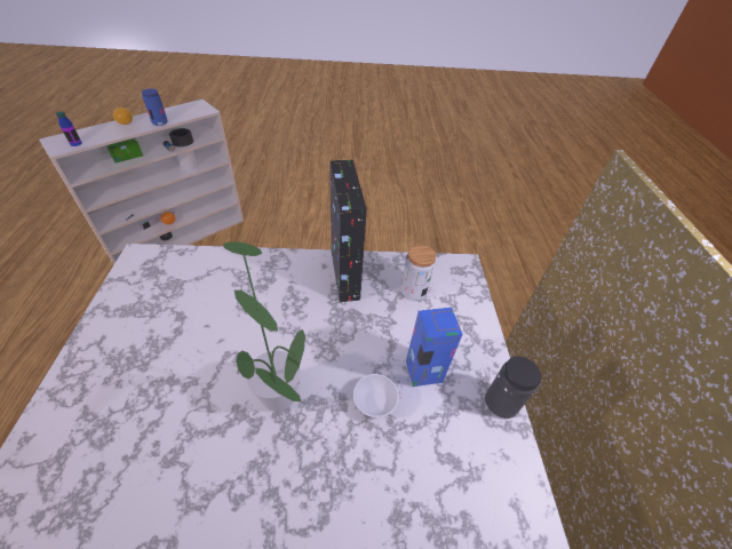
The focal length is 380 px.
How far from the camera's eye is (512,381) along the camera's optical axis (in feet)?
2.366

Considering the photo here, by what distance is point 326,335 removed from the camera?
0.930 meters

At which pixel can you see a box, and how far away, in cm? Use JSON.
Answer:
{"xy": [348, 229], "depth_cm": 82.7}

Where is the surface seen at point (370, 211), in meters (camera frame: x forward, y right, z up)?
(2.580, 0.027, 0.427)

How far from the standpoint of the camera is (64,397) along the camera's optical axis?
2.593 feet

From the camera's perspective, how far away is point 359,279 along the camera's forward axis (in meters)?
0.952

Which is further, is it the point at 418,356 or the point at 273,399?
the point at 418,356

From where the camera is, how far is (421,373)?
809 millimetres

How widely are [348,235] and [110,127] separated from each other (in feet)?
5.170

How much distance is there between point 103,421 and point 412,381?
0.633 m

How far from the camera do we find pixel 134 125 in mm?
1788

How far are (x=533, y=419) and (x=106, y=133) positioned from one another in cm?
210.5

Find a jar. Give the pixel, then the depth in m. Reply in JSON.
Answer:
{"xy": [418, 272], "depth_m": 0.941}

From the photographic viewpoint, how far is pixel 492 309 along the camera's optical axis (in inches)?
40.02

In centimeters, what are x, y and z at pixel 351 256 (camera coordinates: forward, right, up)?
(88.9, -3.3, 4.1)

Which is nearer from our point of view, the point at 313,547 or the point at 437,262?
the point at 313,547

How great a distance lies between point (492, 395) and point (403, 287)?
1.144 ft

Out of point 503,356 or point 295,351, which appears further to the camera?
point 503,356

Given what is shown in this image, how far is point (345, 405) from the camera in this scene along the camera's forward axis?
0.812 meters

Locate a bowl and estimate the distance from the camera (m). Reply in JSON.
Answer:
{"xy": [375, 395], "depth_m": 0.827}
